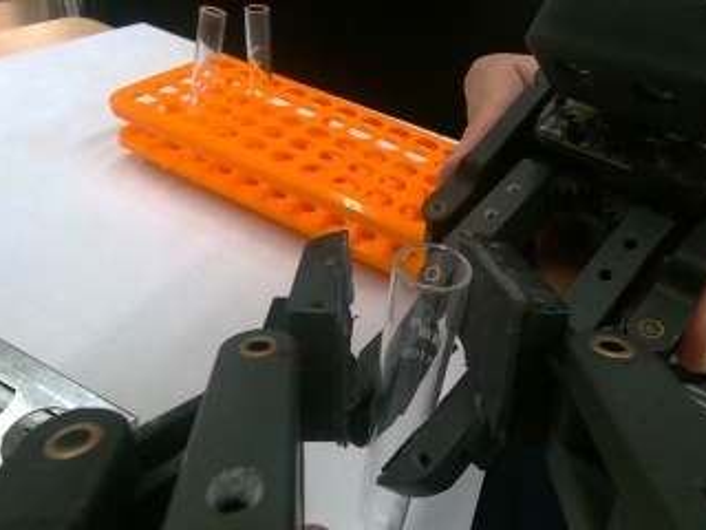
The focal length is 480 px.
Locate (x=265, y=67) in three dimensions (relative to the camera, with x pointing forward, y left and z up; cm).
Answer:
(31.4, 5.7, 13.0)

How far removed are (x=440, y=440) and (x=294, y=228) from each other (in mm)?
222

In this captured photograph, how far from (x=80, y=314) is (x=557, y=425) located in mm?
243

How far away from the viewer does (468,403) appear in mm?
108

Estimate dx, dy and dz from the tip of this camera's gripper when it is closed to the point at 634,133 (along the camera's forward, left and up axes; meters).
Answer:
(0.010, -0.062, 0.036)

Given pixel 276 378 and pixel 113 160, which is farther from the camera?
pixel 113 160

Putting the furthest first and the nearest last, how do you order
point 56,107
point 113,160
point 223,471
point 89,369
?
point 56,107
point 113,160
point 89,369
point 223,471

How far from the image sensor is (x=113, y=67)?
1.498 ft

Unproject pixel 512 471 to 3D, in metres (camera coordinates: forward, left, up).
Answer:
(0.220, -0.074, -0.096)

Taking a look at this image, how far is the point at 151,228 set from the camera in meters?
0.30

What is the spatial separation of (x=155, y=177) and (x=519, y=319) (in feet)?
1.06

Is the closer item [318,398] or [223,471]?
[223,471]

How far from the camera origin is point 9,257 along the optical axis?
264mm

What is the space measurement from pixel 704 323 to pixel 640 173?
3.9 centimetres

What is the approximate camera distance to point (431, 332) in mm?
82

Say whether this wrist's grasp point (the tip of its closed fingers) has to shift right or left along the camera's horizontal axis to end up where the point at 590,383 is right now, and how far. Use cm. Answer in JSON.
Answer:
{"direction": "right", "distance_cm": 2.1}

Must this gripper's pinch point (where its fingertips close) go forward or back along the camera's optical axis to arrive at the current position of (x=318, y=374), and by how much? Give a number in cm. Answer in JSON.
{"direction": "back", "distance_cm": 3.0}

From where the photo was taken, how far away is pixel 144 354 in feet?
0.77

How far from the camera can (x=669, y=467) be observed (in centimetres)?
4.9

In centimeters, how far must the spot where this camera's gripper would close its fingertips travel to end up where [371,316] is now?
17.3

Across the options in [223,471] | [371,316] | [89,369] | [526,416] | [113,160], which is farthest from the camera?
[113,160]

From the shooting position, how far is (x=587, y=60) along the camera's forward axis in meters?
0.10

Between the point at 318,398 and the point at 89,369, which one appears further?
the point at 89,369

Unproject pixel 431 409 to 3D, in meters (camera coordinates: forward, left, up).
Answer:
(0.108, -0.018, -0.033)

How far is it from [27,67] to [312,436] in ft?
1.61

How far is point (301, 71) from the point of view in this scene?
116.8 centimetres

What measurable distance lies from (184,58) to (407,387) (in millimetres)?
508
